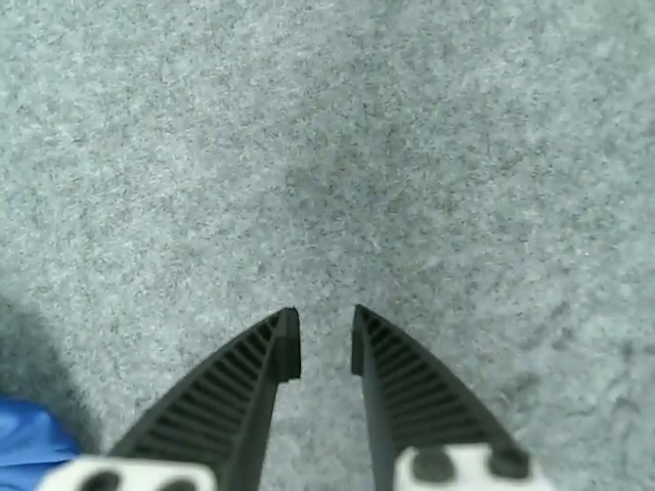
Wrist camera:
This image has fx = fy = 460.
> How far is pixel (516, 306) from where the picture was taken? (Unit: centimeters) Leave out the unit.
19.2
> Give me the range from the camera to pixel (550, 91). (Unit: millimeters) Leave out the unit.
197
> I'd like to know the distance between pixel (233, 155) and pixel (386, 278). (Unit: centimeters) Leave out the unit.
8.6
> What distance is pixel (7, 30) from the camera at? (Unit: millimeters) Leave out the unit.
215
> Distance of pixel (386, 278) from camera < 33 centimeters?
yes
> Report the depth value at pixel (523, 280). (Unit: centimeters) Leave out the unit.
19.2
